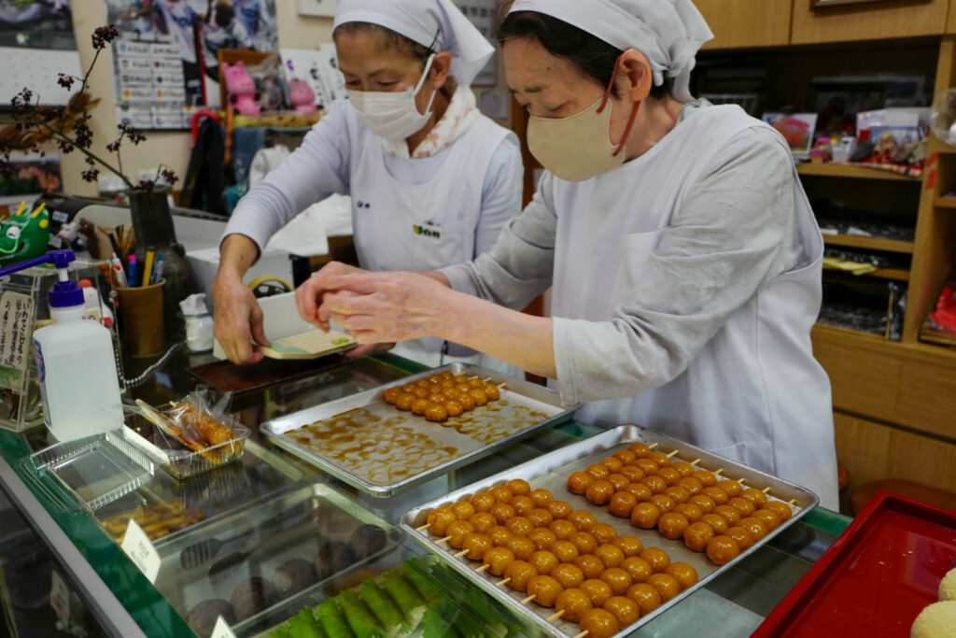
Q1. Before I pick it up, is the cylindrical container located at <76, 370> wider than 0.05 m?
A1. Yes

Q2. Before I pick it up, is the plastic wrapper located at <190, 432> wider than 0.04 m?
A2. Yes

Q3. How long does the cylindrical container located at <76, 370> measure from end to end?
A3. 0.20 m

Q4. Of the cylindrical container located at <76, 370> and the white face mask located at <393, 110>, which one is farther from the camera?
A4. The white face mask

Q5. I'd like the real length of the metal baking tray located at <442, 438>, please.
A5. 0.38 m

